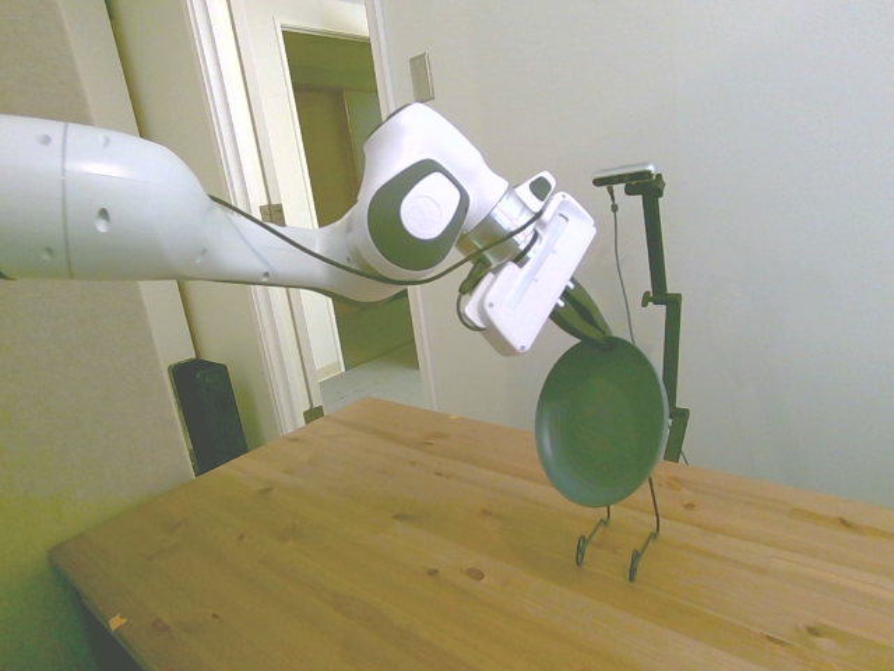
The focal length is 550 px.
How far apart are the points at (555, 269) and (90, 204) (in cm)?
42.1
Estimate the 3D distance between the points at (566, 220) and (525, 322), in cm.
13.5
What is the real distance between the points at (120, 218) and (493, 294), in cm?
32.3
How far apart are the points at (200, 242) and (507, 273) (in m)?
0.287
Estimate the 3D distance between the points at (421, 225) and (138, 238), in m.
0.215
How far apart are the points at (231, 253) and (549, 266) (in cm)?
31.8
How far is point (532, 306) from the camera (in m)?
0.573
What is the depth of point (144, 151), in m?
0.382
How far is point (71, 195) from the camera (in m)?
0.349
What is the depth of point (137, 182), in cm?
37.1
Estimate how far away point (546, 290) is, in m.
0.586
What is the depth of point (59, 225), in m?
0.373
